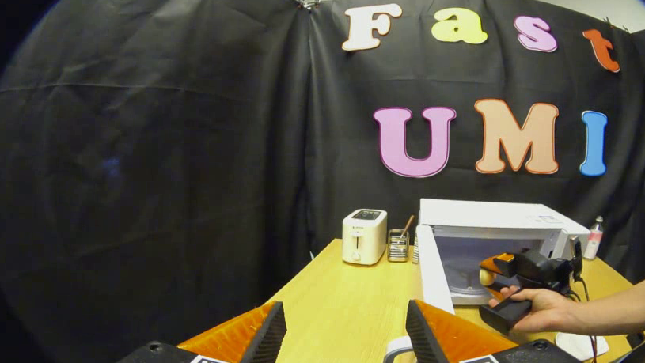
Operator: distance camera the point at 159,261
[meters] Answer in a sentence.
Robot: The point at 159,261 has a depth from the camera of 0.475 m.
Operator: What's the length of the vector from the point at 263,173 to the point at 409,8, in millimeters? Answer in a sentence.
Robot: The 3D distance between the point at 263,173 and the point at 409,8 comes to 1012 mm.
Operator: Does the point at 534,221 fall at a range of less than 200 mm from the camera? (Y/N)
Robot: N
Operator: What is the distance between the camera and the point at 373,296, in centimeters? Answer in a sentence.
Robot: The z-distance from the camera to the point at 373,296 is 55.4 cm.
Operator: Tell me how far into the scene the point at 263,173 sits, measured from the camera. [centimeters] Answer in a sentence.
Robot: The point at 263,173 sits 81.8 cm from the camera.
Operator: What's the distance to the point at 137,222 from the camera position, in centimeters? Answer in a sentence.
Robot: The range from the camera to the point at 137,222 is 44.2 cm.
